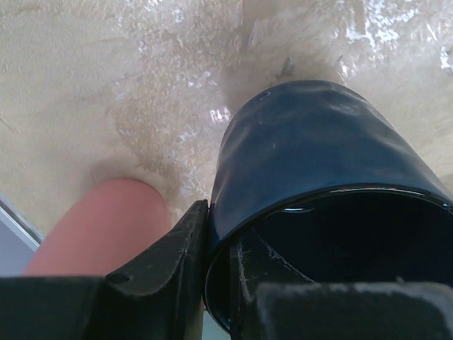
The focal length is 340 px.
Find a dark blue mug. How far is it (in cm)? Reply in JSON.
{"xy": [324, 183], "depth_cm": 9.3}
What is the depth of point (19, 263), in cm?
30.4
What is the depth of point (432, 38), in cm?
18.1
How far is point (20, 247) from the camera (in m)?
0.301
